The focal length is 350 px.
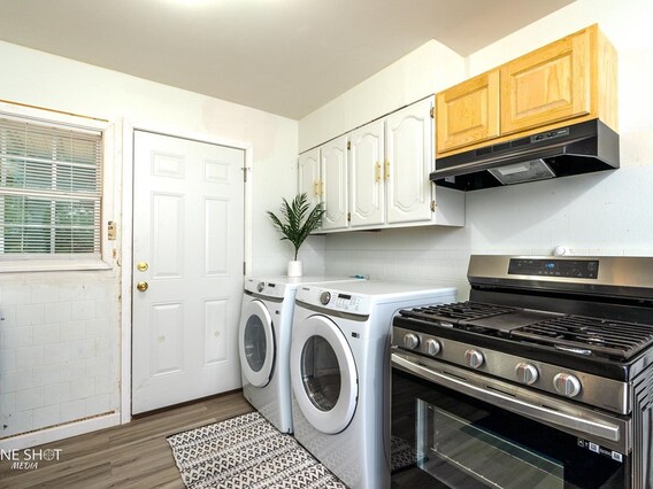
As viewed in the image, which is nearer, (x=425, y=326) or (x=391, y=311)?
(x=425, y=326)

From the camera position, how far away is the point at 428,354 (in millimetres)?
1340

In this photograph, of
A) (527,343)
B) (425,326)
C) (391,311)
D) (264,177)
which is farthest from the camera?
(264,177)

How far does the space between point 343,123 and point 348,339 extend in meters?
1.75

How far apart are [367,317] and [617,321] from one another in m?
1.00

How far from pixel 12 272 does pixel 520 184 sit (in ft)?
9.79

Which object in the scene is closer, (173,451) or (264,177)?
(173,451)

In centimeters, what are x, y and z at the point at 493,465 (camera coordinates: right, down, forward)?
(54, 72, 112)

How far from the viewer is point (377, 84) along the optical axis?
2393mm

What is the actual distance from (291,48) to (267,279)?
1.53m

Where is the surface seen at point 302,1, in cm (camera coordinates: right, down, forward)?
(-12, -122, 174)

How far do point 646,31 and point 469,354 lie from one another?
159cm

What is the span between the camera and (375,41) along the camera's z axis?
2.05m

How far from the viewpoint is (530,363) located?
1031mm

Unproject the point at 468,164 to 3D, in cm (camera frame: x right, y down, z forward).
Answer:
(71, -40, 171)

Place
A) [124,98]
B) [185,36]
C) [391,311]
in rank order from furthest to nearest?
[124,98] > [185,36] > [391,311]

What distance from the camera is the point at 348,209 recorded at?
2621mm

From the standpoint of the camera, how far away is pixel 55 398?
2.26m

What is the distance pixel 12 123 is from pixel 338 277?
2.40 meters

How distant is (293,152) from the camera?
329 cm

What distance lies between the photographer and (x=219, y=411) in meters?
2.60

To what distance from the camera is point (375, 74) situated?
2409mm

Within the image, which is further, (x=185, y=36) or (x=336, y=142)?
(x=336, y=142)
